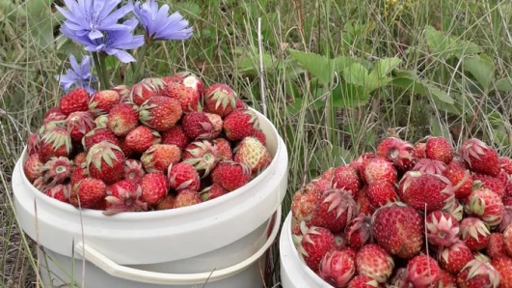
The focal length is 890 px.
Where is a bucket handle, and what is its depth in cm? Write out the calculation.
Location: (175, 276)
Opposite edges: (78, 255), (269, 247)
Span in the image = √((269 - 78)² + (255 - 247)²) = 191 px
Real span ≈ 7.9 cm
Distance = focal length × real span / span in the image = 890 × 7.9 / 191 = 36.8 cm
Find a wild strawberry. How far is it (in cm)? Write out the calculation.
Location: (398, 230)
Opposite edges: (381, 207), (416, 253)
Span in the image = √((416 - 381)² + (253 - 207)²) = 58 px
Real span ≈ 2.2 cm
Distance = focal length × real span / span in the image = 890 × 2.2 / 58 = 33.8 cm
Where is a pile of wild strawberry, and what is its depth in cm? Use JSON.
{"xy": [437, 230], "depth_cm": 34.2}
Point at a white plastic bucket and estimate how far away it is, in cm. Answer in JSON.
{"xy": [157, 275], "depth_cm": 36.8}
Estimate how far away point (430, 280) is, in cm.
32.9
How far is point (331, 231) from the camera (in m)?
0.36
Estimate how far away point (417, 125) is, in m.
0.55
